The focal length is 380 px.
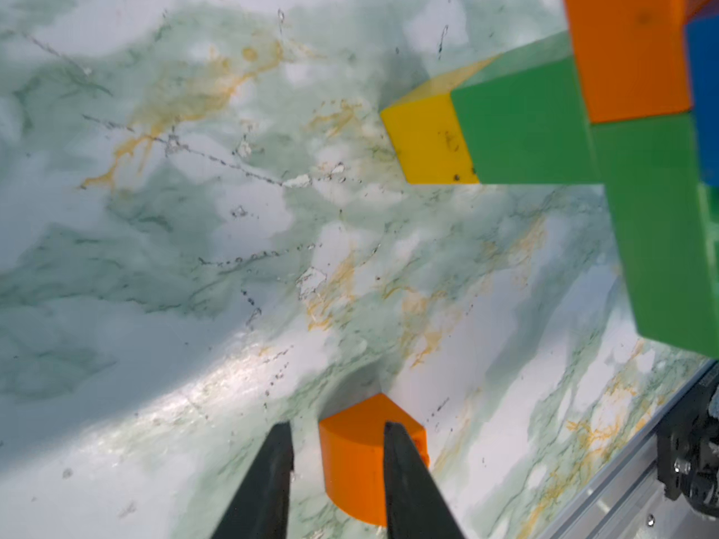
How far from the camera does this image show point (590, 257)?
25.2 centimetres

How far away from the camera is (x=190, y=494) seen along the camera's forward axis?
0.134 meters

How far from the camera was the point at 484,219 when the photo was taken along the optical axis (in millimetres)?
193

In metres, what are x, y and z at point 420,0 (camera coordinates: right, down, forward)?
(0.025, -0.106, 0.151)

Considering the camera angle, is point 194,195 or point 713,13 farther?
point 194,195

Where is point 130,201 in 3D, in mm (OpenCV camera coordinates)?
(-70, -20, 108)

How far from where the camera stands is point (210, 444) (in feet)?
0.445

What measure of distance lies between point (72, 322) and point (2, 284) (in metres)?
0.020

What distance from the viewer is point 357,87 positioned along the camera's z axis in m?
0.143

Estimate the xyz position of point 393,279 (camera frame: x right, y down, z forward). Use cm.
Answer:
(1.4, 0.3, 16.8)

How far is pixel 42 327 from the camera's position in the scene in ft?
0.334

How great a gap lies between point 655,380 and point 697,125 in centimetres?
32.5

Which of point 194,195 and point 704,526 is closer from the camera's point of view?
point 194,195

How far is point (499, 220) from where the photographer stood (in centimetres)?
20.0

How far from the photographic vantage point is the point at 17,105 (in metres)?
0.089

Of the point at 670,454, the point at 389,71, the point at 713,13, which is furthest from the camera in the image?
the point at 670,454

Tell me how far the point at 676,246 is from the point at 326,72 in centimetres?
11.6

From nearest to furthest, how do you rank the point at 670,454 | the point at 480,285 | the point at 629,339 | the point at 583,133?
the point at 583,133 → the point at 480,285 → the point at 629,339 → the point at 670,454

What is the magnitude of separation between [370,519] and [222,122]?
14.6cm

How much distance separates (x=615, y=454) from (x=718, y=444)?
153 mm

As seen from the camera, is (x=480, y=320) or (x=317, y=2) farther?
(x=480, y=320)

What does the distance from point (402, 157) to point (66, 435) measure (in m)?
0.146

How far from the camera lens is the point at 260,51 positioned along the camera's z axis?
120 mm
